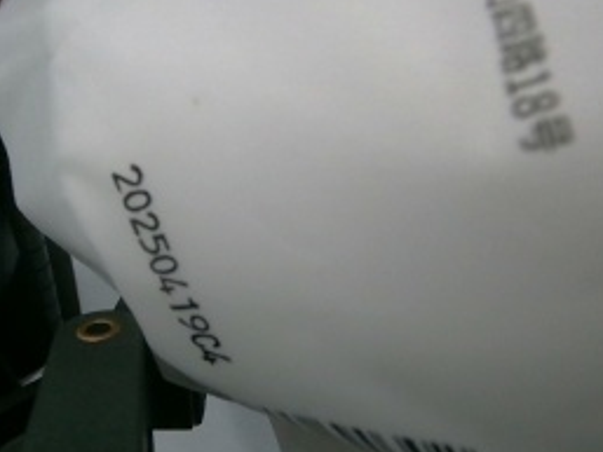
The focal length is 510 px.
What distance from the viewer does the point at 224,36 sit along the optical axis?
2.30 inches

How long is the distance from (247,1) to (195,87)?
12 millimetres

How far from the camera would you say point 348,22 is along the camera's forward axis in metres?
0.054

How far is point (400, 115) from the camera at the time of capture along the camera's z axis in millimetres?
52

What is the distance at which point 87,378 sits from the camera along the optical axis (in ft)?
0.249

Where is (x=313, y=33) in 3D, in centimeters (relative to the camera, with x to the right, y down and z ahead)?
(0.1, -2.1, 5.5)

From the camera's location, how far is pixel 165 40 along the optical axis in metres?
0.060

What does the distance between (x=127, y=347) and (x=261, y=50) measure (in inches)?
2.10

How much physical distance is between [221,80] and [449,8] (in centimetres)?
2.5

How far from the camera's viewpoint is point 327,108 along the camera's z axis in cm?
5.4

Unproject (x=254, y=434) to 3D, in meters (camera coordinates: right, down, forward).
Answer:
(-0.017, 0.073, 0.178)

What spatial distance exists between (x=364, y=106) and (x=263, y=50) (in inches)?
0.53

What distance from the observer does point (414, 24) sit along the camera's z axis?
5.2cm

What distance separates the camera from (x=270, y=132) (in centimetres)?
5.7

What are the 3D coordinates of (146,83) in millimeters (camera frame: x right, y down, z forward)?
(-19, -18, 61)

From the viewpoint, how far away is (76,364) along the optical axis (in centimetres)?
7.8
